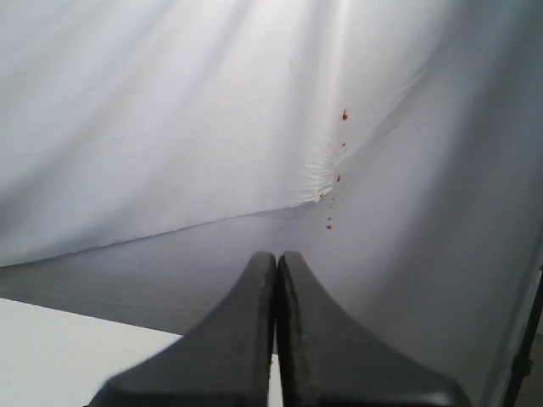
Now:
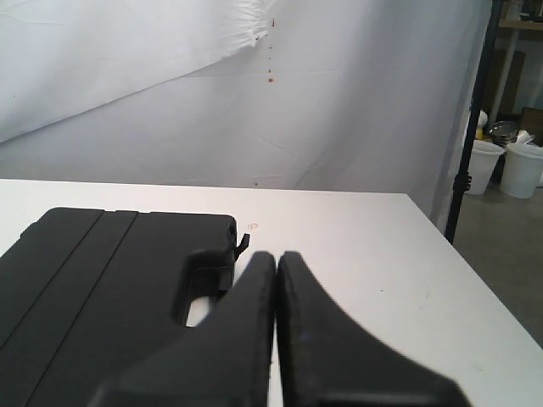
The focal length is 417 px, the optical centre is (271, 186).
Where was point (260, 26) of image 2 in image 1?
[325, 184]
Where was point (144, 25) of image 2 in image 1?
[220, 169]
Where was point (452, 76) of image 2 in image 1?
[518, 250]
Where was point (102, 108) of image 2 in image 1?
[169, 234]
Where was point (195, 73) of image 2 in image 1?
[259, 214]
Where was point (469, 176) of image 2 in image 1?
[531, 361]
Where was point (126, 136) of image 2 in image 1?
[185, 261]
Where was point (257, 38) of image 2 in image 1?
[321, 195]
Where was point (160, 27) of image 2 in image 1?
[234, 172]
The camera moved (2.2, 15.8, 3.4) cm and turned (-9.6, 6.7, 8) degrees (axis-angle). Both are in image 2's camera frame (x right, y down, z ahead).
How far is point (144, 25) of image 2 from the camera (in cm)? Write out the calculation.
Same point in image 1: (220, 169)
Lens distortion: small
With the camera's turn undone = (220, 169) rotated by (9.6, -6.7, -8) degrees = (161, 108)
Disparity in y = 108 - 25 = 83 px
Pixels from centre = 108 - 186 = -78 px
Depth = (focal length * move down - pixels from centre * move ahead) / disparity = (417 * 15.8 - (-78) * 3.4) / 83 = (6588.6 - (-265.2)) / 83 = 6853.8 / 83 = 82.6 cm
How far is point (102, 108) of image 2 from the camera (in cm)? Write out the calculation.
Same point in image 1: (169, 234)
Lens distortion: small
With the camera's turn undone = (169, 234) rotated by (9.6, -6.7, -8) degrees = (120, 182)
Disparity in y = 182 - 108 = 74 px
Pixels from centre = 182 - 186 = -4 px
Depth = (focal length * move down - pixels from centre * move ahead) / disparity = (417 * 15.8 - (-4) * 3.4) / 74 = (6588.6 - (-13.6)) / 74 = 6602.2 / 74 = 89.2 cm
